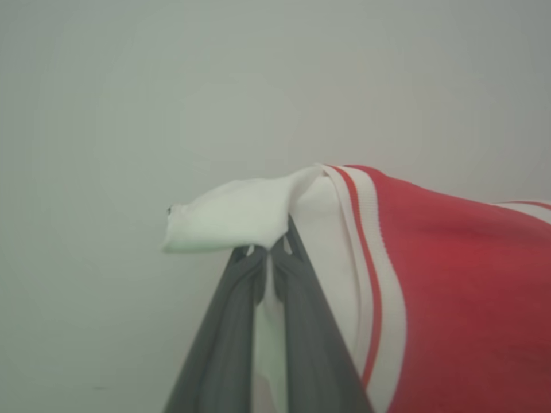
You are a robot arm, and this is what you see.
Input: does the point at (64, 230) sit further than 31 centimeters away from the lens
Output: no
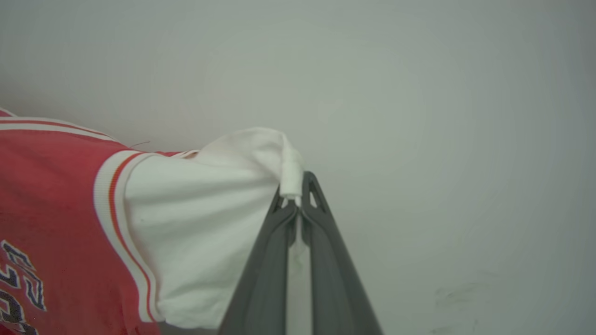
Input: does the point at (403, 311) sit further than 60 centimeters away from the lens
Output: no
